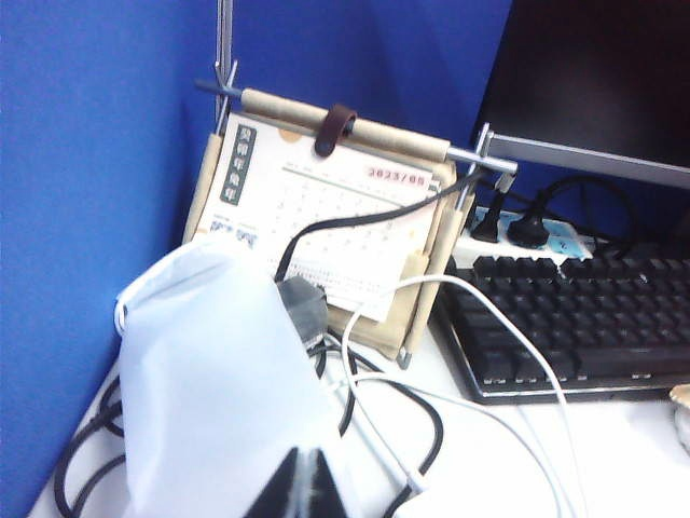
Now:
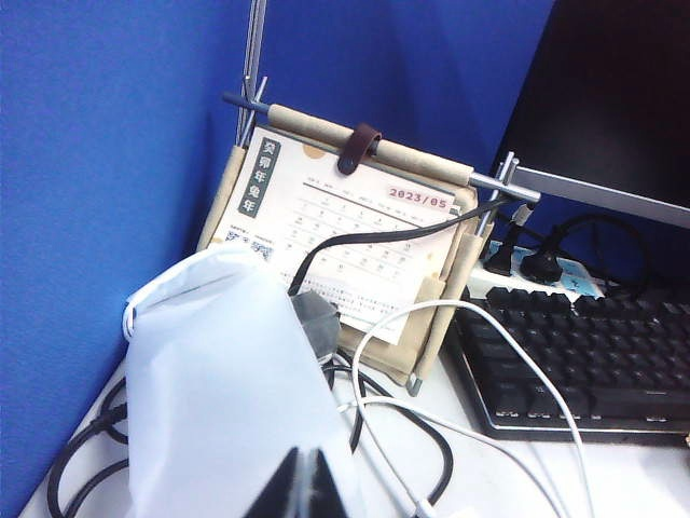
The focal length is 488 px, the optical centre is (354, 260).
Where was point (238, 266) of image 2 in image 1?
[224, 256]
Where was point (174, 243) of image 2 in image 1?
[159, 235]
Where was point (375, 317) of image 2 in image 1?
[362, 297]
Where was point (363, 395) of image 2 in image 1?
[355, 372]
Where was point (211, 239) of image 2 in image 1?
[196, 229]
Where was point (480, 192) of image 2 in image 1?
[458, 166]
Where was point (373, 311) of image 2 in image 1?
[360, 290]
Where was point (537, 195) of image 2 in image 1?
[514, 167]
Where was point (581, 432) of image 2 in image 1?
[566, 393]
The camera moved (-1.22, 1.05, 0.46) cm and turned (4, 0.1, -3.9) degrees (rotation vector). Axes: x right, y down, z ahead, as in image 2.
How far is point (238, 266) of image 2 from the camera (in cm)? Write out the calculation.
In image 1: (224, 256)
Lens distortion: small
Corrected for the turn = (224, 256) rotated by (-4, -0.1, 3.9) degrees = (222, 281)
Disparity in x = 222 - 238 = -16 px
Pixels from centre = 222 - 354 = -132 px
Depth = (focal length · move right - pixels from centre · move ahead) / disparity = (488 · (-1.22) - (-132) · 0.46) / (-16) = (-595.36 - (-60.72)) / (-16) = -534.64 / (-16) = 33.4 cm
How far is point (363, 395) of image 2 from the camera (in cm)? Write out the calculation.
In image 1: (355, 372)
Lens distortion: small
Corrected for the turn = (355, 372) rotated by (-4, -0.1, 3.9) degrees = (345, 408)
Disparity in x = 345 - 363 = -18 px
Pixels from centre = 345 - 354 = -9 px
Depth = (focal length · move right - pixels from centre · move ahead) / disparity = (488 · (-1.22) - (-9) · 0.46) / (-18) = (-595.36 - (-4.14)) / (-18) = -591.22 / (-18) = 32.8 cm
